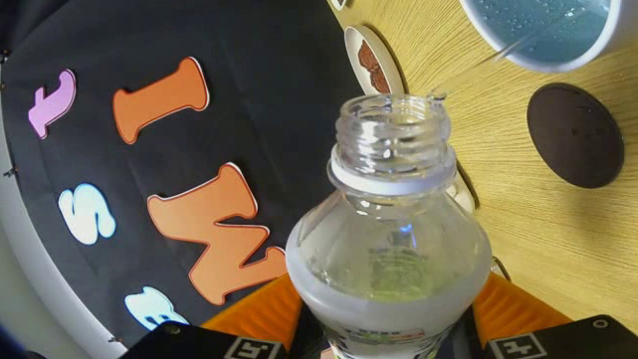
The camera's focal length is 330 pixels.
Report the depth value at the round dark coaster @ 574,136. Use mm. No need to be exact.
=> 180 mm.
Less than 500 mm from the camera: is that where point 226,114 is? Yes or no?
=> No.
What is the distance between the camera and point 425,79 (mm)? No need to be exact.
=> 368 mm.
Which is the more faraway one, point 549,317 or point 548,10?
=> Point 548,10.
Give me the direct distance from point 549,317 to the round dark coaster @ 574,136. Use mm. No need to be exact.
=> 171 mm.
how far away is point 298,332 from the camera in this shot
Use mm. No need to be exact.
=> 102 mm.
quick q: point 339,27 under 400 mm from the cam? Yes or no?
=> No.
